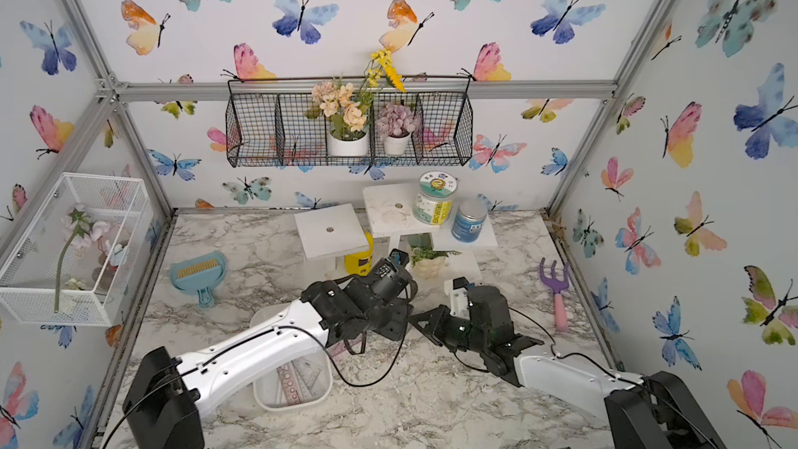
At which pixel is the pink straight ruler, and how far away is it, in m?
(289, 378), 0.904 m
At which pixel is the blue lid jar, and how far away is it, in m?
(467, 225), 0.904 m
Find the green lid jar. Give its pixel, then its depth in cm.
(433, 203), 84.1 cm
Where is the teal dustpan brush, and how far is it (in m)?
(197, 275), 1.064 m
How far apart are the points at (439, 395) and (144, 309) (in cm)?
74.6
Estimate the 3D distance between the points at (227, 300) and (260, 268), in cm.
12.4
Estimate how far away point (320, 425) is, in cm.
84.6
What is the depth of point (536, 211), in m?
1.24
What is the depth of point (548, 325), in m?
0.99
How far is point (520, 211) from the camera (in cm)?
124.5
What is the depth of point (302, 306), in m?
0.53
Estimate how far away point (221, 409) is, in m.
0.86
